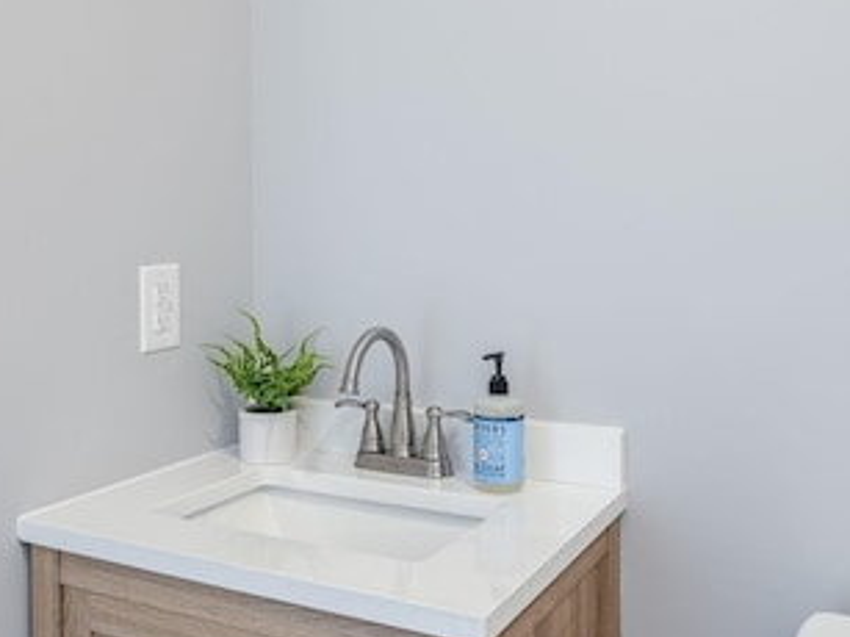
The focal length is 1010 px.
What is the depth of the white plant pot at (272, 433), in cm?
147.5
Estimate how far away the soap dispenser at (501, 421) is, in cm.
130.8
